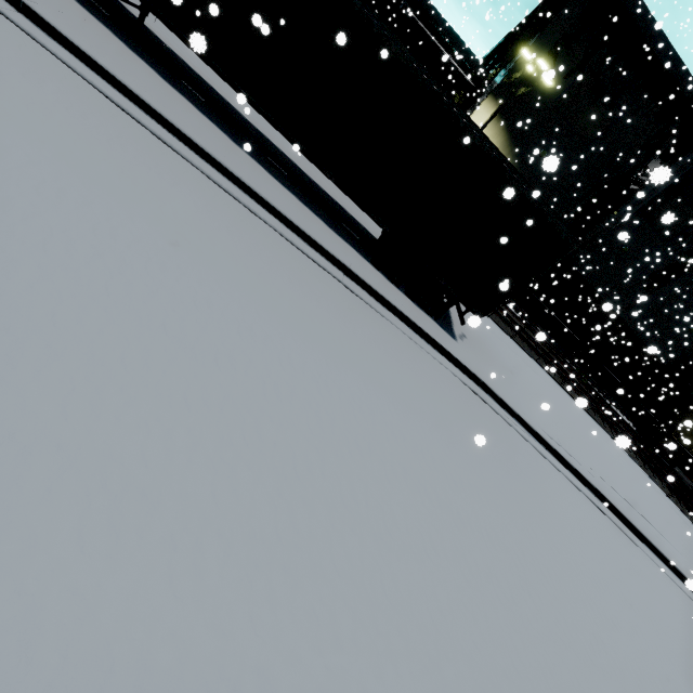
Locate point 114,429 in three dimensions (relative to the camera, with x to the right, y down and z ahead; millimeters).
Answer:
(-1796, 641, 2680)

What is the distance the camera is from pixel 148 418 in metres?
2.90

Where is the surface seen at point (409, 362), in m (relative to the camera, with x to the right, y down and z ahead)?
(1.34, 0.33, 7.31)

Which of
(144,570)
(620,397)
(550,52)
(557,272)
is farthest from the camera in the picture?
(620,397)

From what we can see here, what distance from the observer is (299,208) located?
8172 millimetres

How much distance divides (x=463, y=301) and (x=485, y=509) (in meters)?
5.32

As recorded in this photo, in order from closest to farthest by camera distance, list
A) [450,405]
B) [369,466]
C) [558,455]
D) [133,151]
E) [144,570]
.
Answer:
[144,570] < [369,466] < [133,151] < [450,405] < [558,455]

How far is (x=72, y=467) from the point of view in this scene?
2.35 m

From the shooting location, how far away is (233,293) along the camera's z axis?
15.7ft

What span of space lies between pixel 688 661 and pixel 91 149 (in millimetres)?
13778

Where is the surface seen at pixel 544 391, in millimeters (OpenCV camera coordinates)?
(7606, 1730, 13336)

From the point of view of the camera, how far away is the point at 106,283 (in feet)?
11.5

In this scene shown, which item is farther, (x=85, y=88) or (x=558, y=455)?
(x=558, y=455)

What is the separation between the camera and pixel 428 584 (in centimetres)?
375

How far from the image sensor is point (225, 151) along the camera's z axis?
7387mm

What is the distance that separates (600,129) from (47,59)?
2968cm

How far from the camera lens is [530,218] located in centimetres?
797

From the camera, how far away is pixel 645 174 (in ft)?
78.7

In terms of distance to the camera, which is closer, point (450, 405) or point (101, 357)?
point (101, 357)

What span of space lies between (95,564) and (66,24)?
8.91 meters

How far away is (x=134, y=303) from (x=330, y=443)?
2.62 metres

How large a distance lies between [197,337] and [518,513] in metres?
6.08

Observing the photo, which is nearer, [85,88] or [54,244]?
[54,244]
